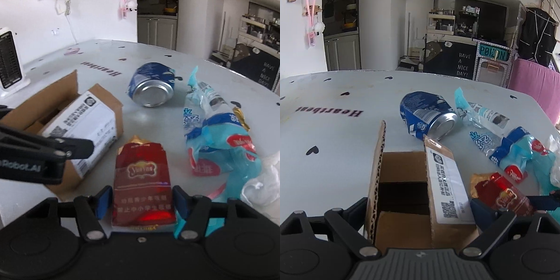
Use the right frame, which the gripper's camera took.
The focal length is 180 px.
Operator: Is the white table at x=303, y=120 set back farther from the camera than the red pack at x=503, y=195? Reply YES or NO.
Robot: YES
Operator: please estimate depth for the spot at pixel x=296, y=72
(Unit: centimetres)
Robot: 80.1 cm.
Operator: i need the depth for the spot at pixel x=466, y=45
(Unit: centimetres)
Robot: Approximately 178.3 cm.
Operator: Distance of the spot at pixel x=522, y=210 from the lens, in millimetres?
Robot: 163 mm from the camera.
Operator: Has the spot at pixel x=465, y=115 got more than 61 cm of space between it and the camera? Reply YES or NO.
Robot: NO
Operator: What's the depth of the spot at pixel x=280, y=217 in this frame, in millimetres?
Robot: It's roughly 156 mm from the lens.
